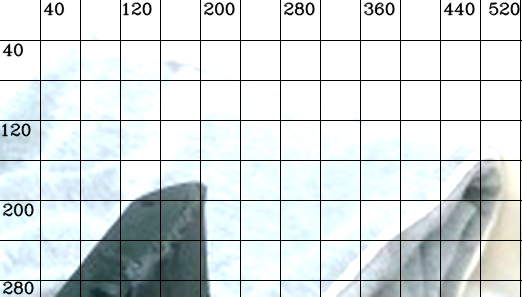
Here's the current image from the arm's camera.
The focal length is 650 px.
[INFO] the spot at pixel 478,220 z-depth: 7.8 inches
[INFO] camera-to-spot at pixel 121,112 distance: 11.0 inches
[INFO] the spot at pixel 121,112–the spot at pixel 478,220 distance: 6.1 inches
